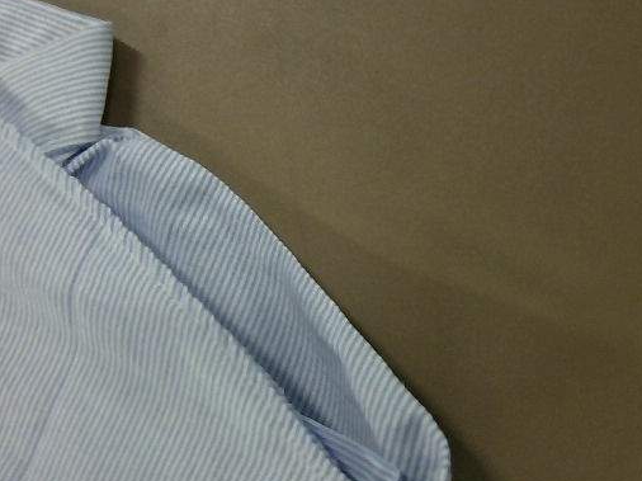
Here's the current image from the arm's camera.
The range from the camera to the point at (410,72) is 7.9 in.
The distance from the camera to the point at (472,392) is 7.3 in.
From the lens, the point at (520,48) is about 7.5 in away.
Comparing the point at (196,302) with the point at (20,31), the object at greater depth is the point at (20,31).
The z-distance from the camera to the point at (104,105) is 8.8 in.
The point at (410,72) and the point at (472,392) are 4.3 in apart.
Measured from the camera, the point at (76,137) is 8.6 in away.
